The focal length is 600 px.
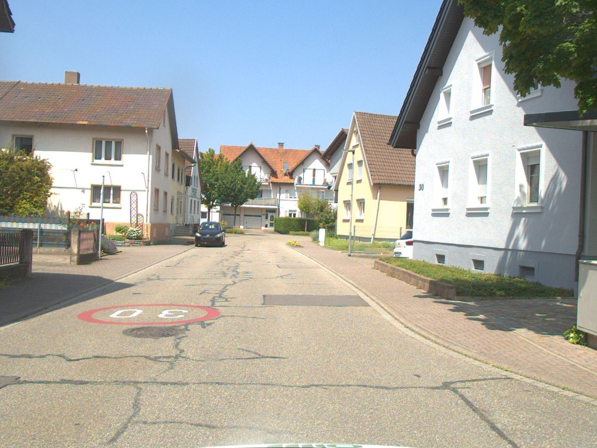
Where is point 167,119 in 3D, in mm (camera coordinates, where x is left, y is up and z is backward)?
(8518, 6481, -39007)

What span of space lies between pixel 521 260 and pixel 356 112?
31.6 m

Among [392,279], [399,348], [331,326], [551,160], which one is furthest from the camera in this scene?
[392,279]

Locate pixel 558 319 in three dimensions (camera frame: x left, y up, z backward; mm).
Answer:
(-4234, -1491, -9961)

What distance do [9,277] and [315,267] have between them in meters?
10.6

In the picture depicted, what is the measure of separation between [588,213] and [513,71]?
4872 millimetres

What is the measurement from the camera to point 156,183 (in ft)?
116

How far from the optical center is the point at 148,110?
34.9m

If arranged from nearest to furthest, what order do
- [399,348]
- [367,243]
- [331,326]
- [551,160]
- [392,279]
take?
[399,348]
[331,326]
[551,160]
[392,279]
[367,243]

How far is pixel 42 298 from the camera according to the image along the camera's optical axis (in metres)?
11.6

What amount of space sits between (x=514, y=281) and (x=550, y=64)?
6.49 meters

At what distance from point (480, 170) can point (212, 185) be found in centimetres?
5025

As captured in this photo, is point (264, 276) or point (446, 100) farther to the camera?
point (446, 100)

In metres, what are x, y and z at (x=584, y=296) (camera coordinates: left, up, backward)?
(-3.74, -0.90, -7.99)

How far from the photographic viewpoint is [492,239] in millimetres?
16688

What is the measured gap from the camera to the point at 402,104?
68.7ft

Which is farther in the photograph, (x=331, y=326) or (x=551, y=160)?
(x=551, y=160)

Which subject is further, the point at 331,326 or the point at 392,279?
the point at 392,279

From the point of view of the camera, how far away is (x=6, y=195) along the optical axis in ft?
100

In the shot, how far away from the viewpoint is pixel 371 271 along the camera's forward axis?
62.7 feet

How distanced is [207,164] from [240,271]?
48.5 meters

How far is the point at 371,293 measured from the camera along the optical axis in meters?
13.1

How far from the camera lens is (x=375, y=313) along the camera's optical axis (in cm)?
1050
